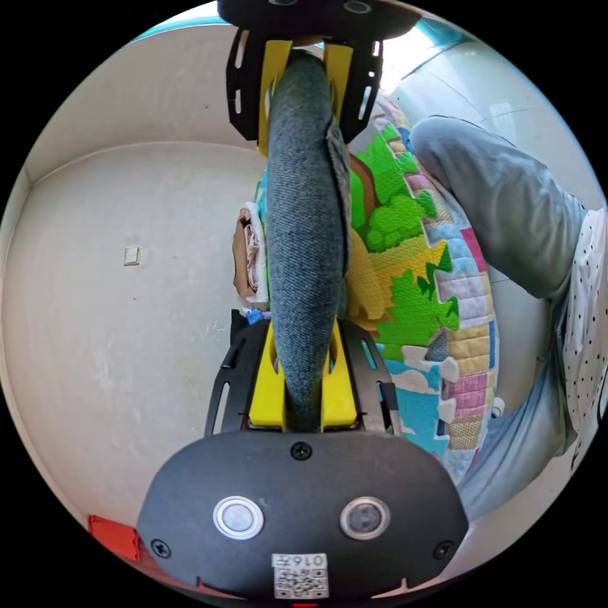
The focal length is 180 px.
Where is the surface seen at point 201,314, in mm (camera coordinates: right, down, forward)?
(-716, 38, 1108)

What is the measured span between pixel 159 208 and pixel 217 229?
1.730ft

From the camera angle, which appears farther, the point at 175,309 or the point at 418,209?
the point at 175,309

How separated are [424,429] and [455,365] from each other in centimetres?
16.3

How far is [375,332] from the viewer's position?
1.154 feet

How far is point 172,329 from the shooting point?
3.249ft

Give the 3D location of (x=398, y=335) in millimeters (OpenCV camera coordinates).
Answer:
(177, 51, 310)

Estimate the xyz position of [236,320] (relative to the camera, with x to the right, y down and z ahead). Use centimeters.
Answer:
(-35.7, 5.8, 88.0)

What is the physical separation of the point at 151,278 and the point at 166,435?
1.10 metres

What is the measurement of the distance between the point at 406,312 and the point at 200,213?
4.977ft

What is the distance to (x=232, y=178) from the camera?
4.218ft

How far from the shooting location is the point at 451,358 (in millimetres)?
242

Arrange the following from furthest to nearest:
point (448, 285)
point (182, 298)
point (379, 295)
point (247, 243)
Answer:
1. point (182, 298)
2. point (247, 243)
3. point (379, 295)
4. point (448, 285)

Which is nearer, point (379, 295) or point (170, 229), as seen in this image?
point (379, 295)

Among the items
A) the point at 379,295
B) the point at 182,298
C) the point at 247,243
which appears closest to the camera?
the point at 379,295

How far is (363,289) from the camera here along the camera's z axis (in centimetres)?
36.1

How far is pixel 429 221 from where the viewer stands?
250mm

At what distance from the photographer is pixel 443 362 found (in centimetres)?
25.0

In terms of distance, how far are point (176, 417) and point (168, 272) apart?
3.319ft

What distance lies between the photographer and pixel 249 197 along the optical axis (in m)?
1.36

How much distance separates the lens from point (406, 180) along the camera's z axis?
25.3cm

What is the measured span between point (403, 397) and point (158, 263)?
147.6 centimetres
